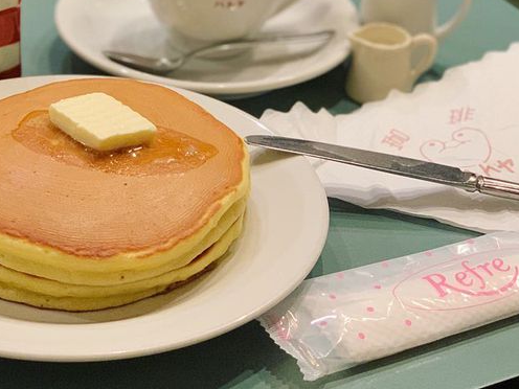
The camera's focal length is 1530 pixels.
A ruler laid along the teaspoon would read about 111mm.
From the look of it, the pancake at (83, 198) is 592mm from the camera.
In camera coordinates, the teaspoon has a depth of 771mm.
